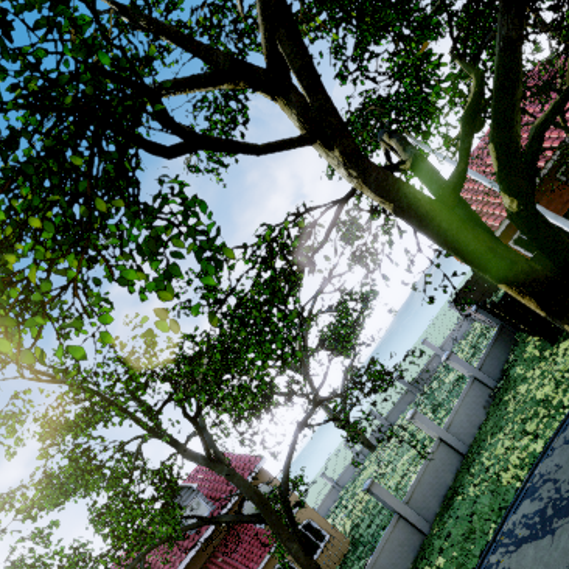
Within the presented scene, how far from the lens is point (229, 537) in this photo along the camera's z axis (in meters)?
25.3

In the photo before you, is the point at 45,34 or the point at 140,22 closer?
the point at 45,34

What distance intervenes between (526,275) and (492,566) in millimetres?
9945

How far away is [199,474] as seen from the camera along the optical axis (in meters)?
30.5

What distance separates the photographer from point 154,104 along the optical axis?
4895 millimetres

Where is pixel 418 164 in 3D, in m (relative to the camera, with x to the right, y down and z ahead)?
(1.80, -1.65, 7.16)

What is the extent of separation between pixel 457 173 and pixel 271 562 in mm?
22865

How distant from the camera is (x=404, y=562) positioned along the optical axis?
17182 mm

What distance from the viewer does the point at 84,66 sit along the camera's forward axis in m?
4.48

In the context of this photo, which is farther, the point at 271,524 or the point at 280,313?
the point at 271,524

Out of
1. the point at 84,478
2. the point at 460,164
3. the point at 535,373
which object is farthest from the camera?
the point at 535,373

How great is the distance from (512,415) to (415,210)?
49.7ft

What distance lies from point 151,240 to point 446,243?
338cm

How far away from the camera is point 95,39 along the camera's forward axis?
4.06 m

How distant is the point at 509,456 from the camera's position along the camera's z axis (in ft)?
53.2

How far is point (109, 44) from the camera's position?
4.39 m

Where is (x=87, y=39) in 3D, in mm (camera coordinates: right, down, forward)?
(-1694, -2088, 4137)

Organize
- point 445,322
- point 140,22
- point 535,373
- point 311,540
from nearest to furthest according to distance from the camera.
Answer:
point 140,22 → point 535,373 → point 311,540 → point 445,322

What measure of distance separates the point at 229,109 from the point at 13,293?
6.14 metres

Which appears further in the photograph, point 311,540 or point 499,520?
point 311,540

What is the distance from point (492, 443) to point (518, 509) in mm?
4932

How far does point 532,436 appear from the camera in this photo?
51.2 feet

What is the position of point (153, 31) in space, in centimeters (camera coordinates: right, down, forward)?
(-193, -364, 710)
